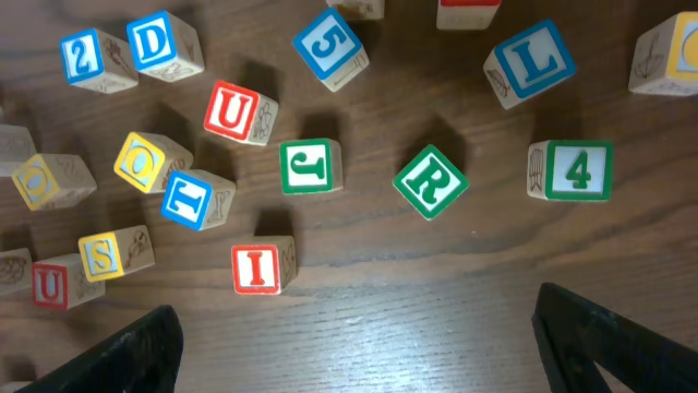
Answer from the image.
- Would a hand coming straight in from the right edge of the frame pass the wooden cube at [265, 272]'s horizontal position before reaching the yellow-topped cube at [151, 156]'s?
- yes
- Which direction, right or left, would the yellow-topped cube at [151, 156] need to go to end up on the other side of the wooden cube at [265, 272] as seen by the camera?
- right
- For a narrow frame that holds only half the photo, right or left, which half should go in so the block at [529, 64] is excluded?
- left
